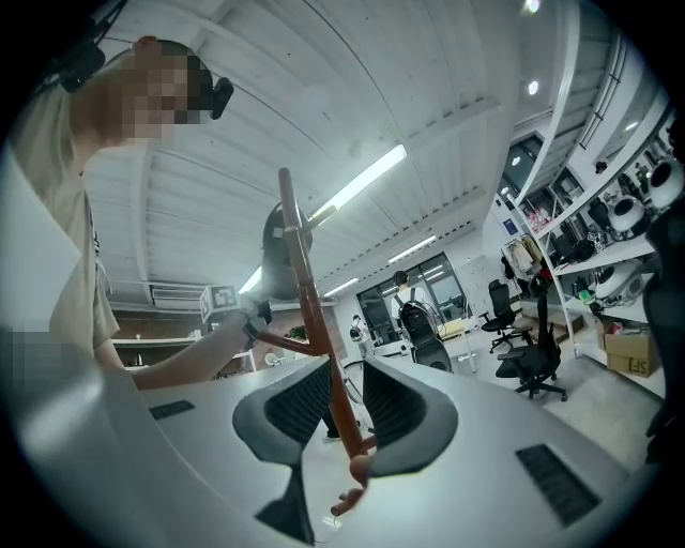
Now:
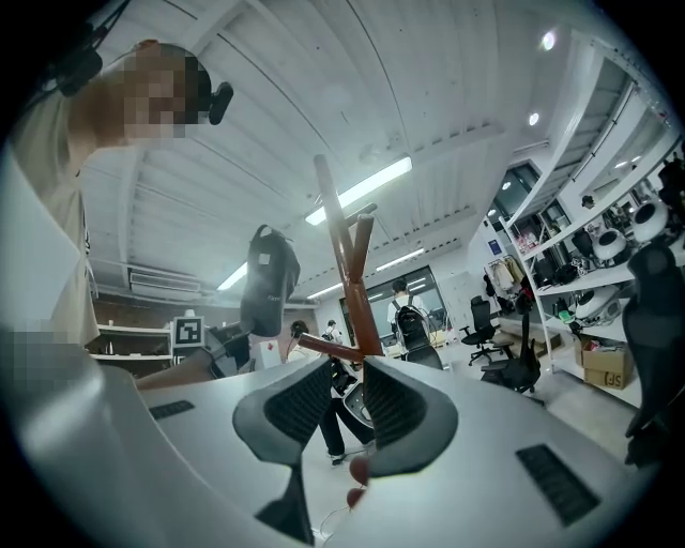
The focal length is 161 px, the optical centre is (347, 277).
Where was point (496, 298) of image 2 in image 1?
[516, 280]
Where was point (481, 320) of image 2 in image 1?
[499, 305]
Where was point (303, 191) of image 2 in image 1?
[303, 193]
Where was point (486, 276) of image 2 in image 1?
[504, 258]
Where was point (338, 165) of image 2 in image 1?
[333, 163]
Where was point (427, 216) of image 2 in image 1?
[435, 202]
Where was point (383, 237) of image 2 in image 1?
[392, 227]
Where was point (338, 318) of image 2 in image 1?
[358, 312]
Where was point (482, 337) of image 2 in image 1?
[502, 323]
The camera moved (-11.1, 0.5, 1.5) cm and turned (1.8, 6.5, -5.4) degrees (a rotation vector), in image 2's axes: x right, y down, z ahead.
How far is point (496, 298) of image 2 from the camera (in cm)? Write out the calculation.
Match in image 1: (516, 280)
Lens distortion: too large to triangulate
Depth by eye: about 365.8 cm
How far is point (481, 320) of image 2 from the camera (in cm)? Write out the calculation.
Match in image 1: (499, 305)
Lens distortion: too large to triangulate
Depth by eye: about 250.7 cm
